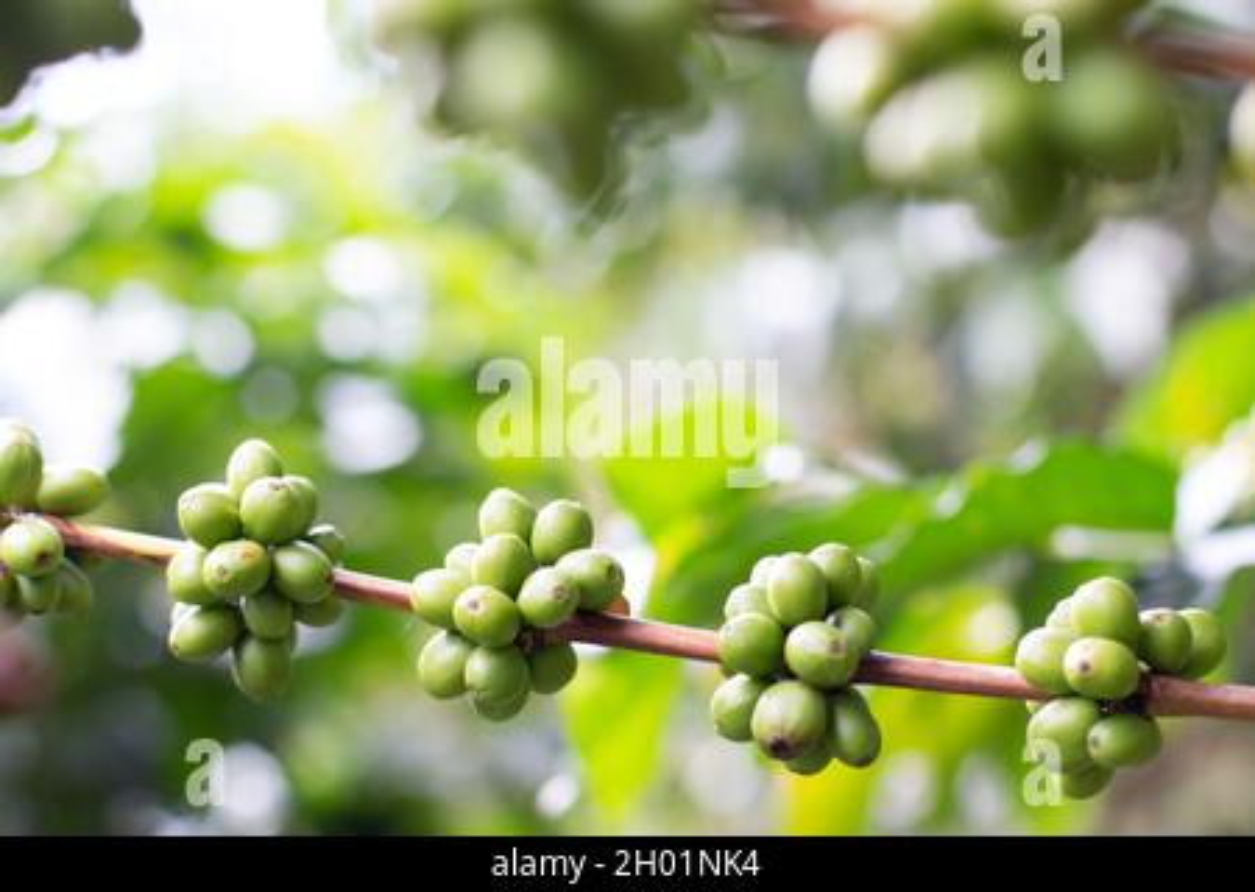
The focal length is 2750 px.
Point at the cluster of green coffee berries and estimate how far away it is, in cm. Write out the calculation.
Pixel: (252, 570)
Opposite edges: (241, 689), (263, 441)
Size in the image = sqrt((263 - 241)^2 + (689 - 441)^2) = 249 px
Actual size ≈ 4.3 cm
Distance = focal length * actual size / size in the image = 2750 * 4.3 / 249 = 47.5 cm
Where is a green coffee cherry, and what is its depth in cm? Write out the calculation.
Pixel: (790, 720)
Opposite edges: (762, 751), (812, 689)
Size in the image = sqrt((812 - 762)^2 + (751 - 689)^2) = 80 px
Actual size ≈ 1.3 cm
Distance = focal length * actual size / size in the image = 2750 * 1.3 / 80 = 44.7 cm
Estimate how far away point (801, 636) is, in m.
0.463
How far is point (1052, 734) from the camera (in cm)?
46.4
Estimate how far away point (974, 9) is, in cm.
47.6
